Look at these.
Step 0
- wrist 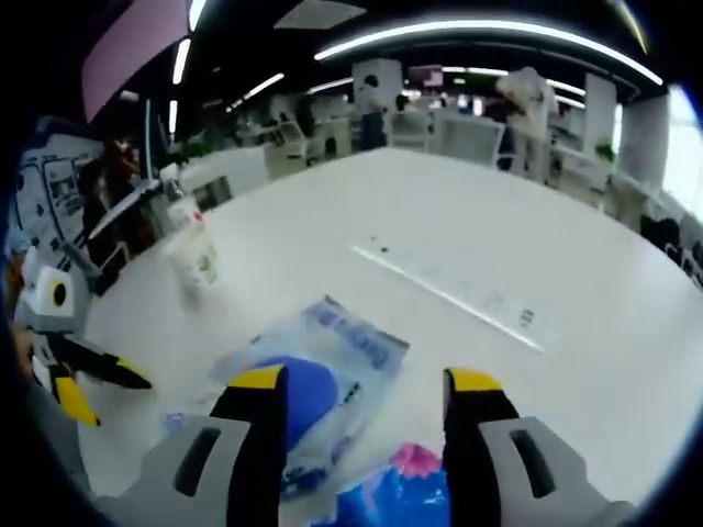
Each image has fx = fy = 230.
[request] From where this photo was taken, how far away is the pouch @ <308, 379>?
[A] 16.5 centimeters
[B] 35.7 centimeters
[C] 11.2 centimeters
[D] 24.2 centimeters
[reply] [A] 16.5 centimeters
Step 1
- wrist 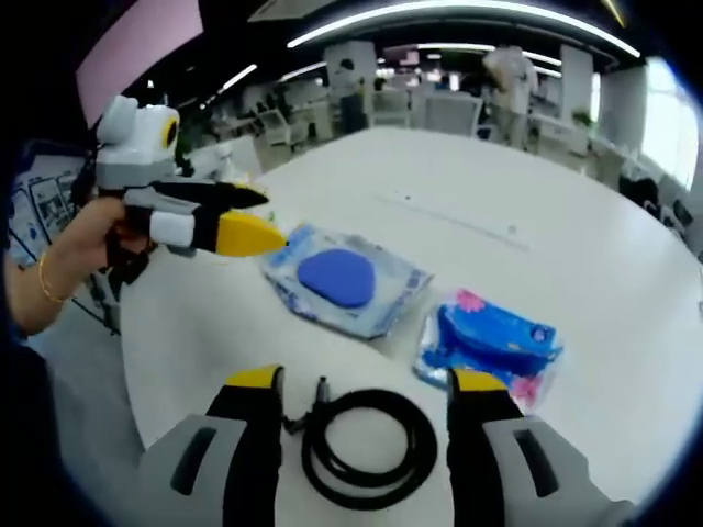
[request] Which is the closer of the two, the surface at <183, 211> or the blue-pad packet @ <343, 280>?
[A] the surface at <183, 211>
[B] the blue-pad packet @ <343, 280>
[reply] [A] the surface at <183, 211>
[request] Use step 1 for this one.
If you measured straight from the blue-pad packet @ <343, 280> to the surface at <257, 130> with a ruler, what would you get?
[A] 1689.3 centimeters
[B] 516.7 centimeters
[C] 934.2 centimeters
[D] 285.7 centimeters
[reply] [B] 516.7 centimeters
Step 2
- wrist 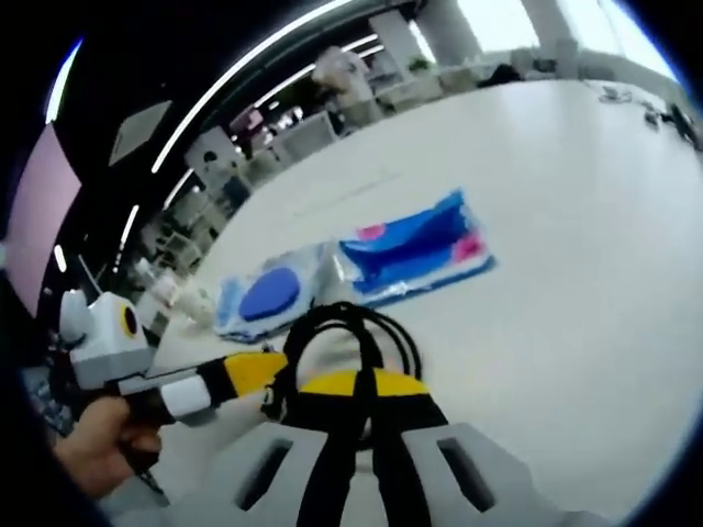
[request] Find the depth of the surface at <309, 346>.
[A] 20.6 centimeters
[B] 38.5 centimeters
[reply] [A] 20.6 centimeters
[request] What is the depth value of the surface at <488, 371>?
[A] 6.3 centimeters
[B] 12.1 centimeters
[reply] [B] 12.1 centimeters
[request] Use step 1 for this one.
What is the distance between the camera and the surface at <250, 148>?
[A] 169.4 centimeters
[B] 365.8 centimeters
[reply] [A] 169.4 centimeters
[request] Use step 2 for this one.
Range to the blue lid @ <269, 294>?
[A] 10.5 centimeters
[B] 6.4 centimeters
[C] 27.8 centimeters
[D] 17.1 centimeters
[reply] [C] 27.8 centimeters
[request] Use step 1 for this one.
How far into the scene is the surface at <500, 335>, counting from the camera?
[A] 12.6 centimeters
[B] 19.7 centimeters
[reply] [B] 19.7 centimeters
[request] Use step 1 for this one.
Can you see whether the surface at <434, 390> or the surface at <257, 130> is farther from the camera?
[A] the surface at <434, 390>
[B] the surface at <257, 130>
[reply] [B] the surface at <257, 130>
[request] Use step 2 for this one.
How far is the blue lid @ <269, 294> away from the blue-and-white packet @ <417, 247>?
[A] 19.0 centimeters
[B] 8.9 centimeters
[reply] [A] 19.0 centimeters
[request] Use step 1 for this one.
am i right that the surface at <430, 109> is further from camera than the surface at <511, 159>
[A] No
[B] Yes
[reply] [B] Yes
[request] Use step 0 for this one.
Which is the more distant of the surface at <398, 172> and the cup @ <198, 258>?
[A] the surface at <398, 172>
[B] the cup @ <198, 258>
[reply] [A] the surface at <398, 172>
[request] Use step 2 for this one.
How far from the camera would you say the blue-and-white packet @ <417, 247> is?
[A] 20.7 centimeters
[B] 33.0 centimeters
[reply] [A] 20.7 centimeters
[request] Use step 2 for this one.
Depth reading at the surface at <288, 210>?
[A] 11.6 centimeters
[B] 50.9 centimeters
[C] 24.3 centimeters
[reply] [B] 50.9 centimeters
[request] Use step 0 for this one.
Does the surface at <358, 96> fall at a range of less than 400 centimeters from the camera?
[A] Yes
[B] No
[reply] [A] Yes
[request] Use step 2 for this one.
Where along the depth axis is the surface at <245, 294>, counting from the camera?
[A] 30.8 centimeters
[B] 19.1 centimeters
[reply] [A] 30.8 centimeters
